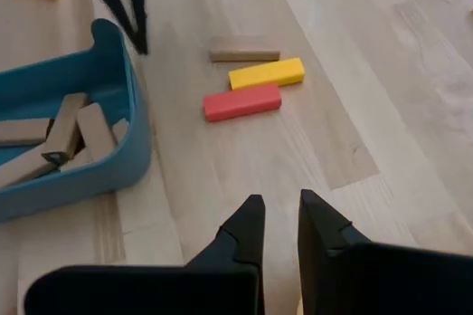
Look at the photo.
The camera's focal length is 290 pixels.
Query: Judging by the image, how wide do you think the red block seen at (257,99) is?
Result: 2.5 cm.
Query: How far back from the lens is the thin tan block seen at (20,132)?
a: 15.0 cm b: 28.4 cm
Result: b
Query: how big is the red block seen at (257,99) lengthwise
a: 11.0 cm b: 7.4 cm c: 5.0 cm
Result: b
